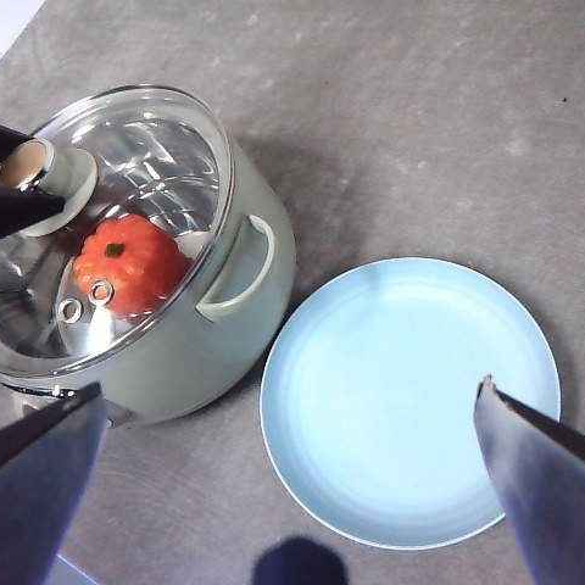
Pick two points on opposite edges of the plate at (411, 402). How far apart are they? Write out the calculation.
Actual size ≈ 19.8 cm
Edges: (331, 528), (479, 273)
Apparent size = sqrt((479 - 331)^2 + (528 - 273)^2) = 295 px
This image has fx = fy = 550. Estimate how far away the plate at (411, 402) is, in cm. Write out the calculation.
Depth = focal length * actual size / apparent size = 550 * 19.8 / 295 = 36.9 cm
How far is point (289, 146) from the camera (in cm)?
54.0
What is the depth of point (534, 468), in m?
0.106
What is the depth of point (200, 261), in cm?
33.7
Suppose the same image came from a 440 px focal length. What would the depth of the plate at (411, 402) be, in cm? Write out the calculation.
Depth = focal length * actual size / apparent size = 440 * 19.8 / 295 = 29.5 cm
